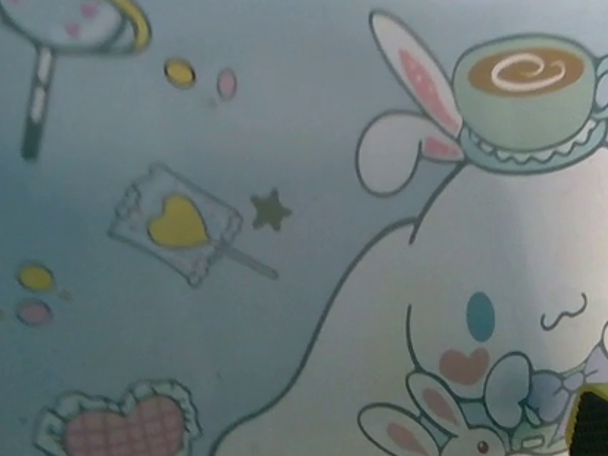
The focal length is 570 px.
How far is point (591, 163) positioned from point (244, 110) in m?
0.066

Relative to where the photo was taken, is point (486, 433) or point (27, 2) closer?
point (27, 2)

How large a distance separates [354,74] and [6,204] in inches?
1.95

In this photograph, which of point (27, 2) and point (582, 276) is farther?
point (582, 276)

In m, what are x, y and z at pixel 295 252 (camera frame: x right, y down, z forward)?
(-0.001, 0.003, 0.081)

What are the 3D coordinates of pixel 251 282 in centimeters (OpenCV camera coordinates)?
(-0.7, 0.7, 7.9)

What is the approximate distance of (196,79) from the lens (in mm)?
73

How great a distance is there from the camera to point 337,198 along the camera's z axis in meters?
0.083

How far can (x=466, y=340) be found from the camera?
0.095 meters

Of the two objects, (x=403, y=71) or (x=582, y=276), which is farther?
(x=582, y=276)

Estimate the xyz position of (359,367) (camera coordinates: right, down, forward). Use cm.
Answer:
(0.8, 2.1, 8.8)

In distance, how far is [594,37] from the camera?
101 millimetres

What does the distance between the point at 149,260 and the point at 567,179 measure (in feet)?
0.241

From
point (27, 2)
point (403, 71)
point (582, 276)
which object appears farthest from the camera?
point (582, 276)

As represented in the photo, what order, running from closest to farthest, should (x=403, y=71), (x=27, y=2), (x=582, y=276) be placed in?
1. (x=27, y=2)
2. (x=403, y=71)
3. (x=582, y=276)

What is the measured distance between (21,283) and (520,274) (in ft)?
0.254

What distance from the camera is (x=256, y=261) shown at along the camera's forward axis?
0.258ft

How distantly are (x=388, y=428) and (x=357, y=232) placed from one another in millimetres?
32

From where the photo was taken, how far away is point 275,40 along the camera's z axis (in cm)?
7.7

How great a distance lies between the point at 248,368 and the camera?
3.19 inches

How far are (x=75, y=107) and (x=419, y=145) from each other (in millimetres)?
50

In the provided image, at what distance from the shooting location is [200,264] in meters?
0.075

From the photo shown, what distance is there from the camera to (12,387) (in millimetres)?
69
